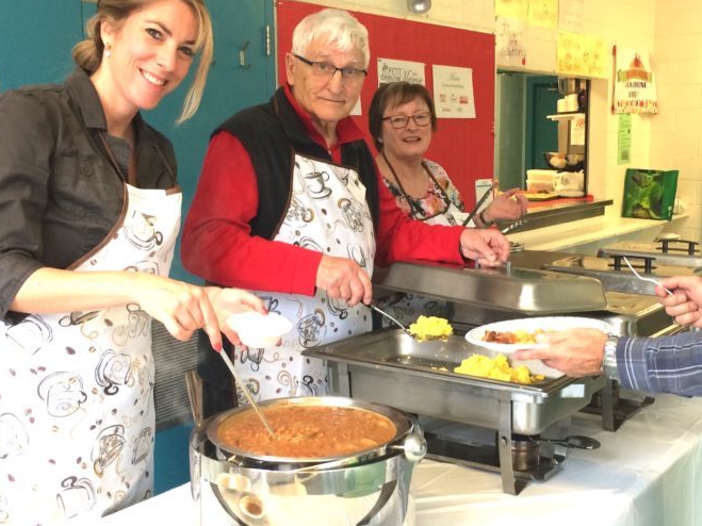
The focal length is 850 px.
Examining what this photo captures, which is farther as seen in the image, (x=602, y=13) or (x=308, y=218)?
(x=602, y=13)

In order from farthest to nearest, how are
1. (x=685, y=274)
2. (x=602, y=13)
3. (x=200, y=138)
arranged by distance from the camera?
(x=602, y=13) → (x=200, y=138) → (x=685, y=274)

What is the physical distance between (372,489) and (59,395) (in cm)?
70

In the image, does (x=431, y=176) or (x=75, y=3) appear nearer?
(x=75, y=3)

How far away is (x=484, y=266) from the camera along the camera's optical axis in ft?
7.52

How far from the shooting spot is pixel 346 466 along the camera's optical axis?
114cm

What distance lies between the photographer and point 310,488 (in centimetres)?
114

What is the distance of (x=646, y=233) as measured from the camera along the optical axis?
585 cm

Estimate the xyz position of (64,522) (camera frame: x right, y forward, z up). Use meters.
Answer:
(-0.52, 1.60, -0.47)

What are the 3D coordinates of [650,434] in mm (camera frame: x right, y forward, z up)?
(679, 1884, -391)

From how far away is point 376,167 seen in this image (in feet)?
7.76

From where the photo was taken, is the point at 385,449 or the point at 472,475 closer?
the point at 385,449

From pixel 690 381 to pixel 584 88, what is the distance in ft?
15.4

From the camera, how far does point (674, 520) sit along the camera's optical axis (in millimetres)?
1728

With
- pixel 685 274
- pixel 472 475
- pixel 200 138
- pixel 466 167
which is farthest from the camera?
pixel 466 167

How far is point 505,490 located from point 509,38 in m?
3.45

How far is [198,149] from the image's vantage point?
2.91 m

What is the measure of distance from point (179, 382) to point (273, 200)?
492 millimetres

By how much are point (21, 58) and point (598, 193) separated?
4251mm

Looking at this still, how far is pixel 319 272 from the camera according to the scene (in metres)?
1.88

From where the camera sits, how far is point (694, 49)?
6.09 m

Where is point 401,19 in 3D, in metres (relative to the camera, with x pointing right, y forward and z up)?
(0.22, 3.74, 1.08)

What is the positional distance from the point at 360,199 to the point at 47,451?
1.00m
